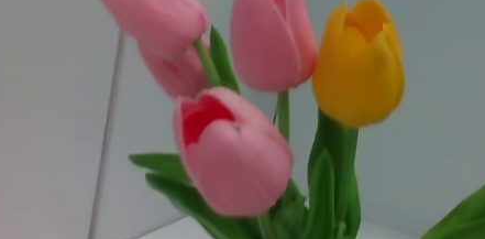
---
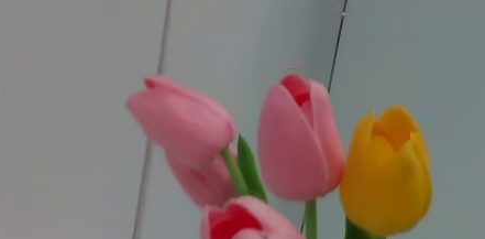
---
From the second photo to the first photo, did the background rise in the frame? Yes.
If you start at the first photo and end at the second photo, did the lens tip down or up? Up.
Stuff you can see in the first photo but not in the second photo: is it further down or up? Down.
